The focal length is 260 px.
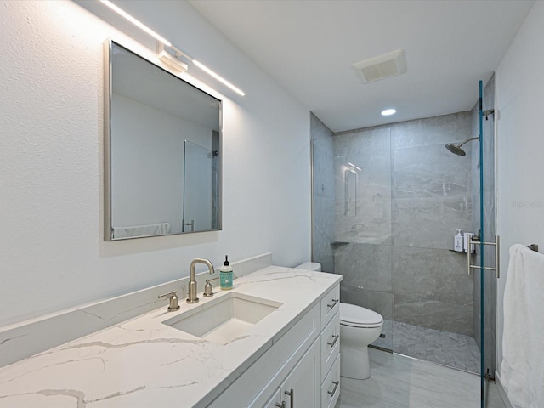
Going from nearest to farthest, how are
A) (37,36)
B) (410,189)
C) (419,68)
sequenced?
(37,36)
(419,68)
(410,189)

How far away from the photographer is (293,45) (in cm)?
170

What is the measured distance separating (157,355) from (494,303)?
7.17 ft

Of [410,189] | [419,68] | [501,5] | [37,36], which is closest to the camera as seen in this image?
[37,36]

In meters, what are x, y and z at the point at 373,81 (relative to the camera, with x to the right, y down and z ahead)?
(0.84, -1.01, 2.12)

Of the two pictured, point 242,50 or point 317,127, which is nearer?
point 242,50

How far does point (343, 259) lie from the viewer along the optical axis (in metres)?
2.94

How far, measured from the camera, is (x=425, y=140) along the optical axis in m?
2.92

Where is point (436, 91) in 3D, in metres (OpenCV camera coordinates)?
(1.46, -1.00, 2.29)

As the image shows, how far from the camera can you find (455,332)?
8.82ft

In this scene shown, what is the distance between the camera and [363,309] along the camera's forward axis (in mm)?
2299

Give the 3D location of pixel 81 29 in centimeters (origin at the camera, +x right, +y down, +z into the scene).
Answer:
(-69, -63, 94)

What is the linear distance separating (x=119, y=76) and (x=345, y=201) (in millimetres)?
2452

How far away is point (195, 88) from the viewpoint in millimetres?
1384

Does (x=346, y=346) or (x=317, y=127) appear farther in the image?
(x=317, y=127)

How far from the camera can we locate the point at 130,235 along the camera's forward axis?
3.51ft

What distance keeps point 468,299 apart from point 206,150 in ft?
9.72

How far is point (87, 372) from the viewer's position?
0.70 metres

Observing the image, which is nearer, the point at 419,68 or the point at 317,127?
the point at 419,68

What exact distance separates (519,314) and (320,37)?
179 cm

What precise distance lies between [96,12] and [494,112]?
8.11 ft

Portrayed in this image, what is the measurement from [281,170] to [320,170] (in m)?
0.84

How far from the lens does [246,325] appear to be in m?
1.30
